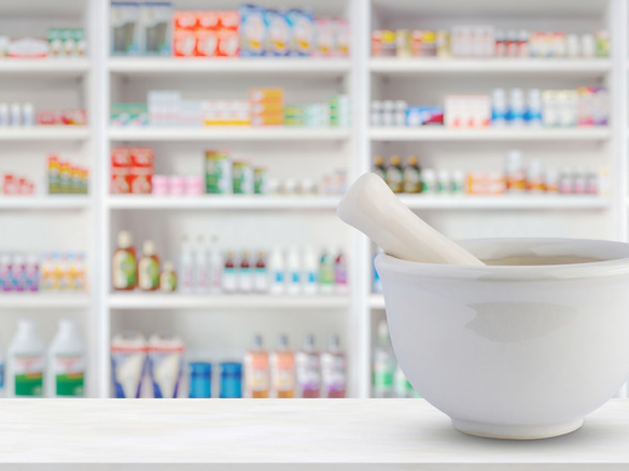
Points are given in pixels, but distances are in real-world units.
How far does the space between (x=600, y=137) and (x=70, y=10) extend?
246cm

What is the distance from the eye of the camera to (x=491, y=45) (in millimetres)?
3472

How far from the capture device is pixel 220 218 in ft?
12.6

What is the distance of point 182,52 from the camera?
3418 millimetres

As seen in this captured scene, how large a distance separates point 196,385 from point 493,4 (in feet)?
7.17

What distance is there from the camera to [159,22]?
11.3ft

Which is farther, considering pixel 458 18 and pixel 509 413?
pixel 458 18

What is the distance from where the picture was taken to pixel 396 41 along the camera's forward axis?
3.48 metres

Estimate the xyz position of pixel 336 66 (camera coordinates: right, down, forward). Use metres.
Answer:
(0.09, -0.73, 3.41)

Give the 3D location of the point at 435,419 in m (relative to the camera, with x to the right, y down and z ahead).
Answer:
(0.12, 0.19, 0.81)

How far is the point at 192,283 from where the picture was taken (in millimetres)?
3486

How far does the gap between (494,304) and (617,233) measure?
9.88ft

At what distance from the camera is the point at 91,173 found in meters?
3.41

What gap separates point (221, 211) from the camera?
12.6 ft

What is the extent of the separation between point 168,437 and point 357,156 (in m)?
2.74

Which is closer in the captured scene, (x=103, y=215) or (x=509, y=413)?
(x=509, y=413)

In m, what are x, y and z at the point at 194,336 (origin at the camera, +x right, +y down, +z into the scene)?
(-0.59, 0.49, 3.87)

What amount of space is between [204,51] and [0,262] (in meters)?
1.31

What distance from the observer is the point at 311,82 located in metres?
3.78

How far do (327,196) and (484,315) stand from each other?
2.84 meters
